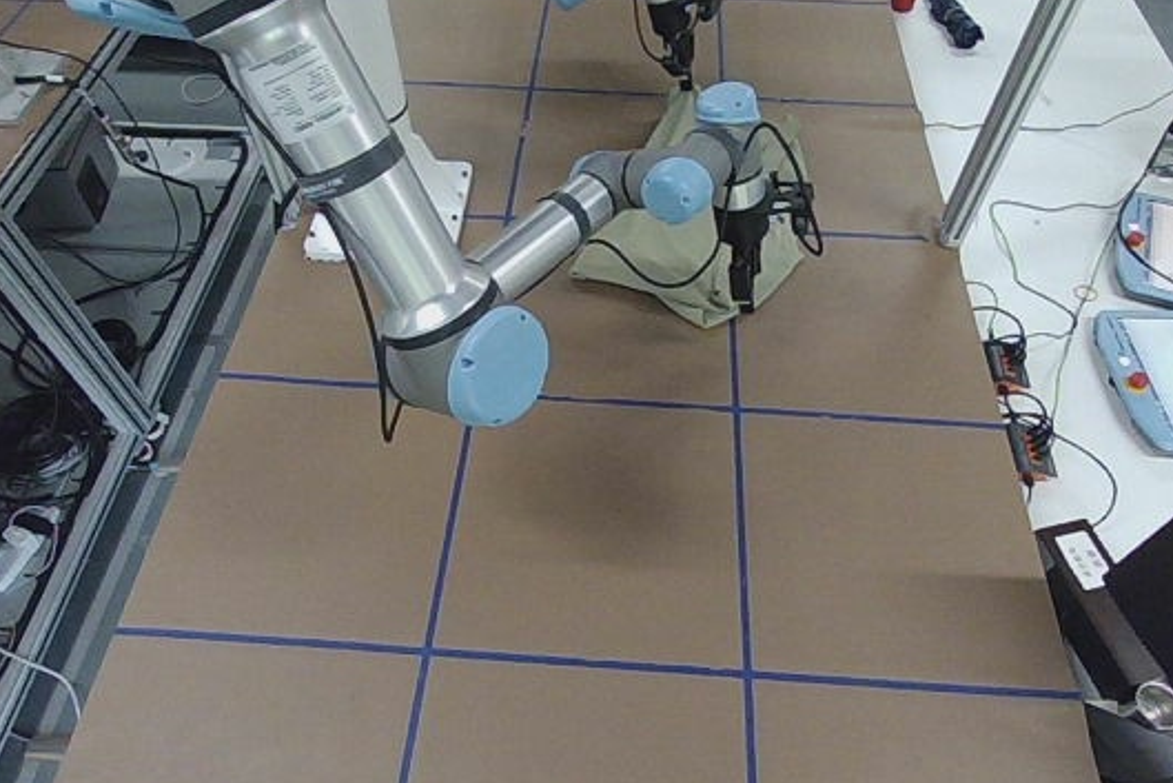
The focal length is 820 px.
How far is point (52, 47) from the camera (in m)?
1.828
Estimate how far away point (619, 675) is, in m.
1.007
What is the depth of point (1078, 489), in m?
1.285
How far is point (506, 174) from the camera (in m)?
1.557
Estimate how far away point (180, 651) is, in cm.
102.7
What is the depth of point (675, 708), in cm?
98.4
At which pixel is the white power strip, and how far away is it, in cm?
(5, 564), 185.7 cm
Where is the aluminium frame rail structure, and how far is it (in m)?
(43, 336), 1.764 m
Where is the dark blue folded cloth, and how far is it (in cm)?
(954, 16), 202.8 cm
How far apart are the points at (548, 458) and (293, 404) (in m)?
0.402
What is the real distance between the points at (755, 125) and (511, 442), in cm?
54.4
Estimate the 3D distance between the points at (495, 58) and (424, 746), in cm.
143.1
